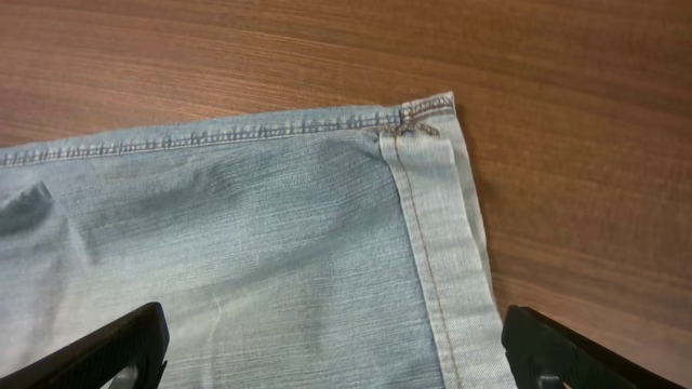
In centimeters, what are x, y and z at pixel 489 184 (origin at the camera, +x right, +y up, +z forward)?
(9.0, 0.6, 21.6)

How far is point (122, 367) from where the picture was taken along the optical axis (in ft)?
0.247

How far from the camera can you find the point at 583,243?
199 mm

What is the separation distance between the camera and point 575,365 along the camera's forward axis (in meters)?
0.068

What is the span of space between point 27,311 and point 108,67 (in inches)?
7.44

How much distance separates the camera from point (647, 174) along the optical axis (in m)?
0.205

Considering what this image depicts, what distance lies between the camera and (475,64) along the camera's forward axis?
0.789 feet

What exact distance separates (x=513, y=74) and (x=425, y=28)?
7.0 cm

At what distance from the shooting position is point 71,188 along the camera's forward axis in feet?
0.813

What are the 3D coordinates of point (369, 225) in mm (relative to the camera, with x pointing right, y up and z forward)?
(16, -19, 215)

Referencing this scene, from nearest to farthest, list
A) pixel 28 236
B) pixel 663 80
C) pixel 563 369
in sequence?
pixel 563 369 < pixel 663 80 < pixel 28 236

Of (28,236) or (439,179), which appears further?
(28,236)

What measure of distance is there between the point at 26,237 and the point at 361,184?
0.788 ft

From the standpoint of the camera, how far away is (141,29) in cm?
28.9

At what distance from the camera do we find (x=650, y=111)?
0.708 feet

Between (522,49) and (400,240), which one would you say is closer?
(400,240)

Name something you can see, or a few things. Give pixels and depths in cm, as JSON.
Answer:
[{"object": "hem", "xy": [438, 238], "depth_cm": 20.5}]

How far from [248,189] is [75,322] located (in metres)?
0.141
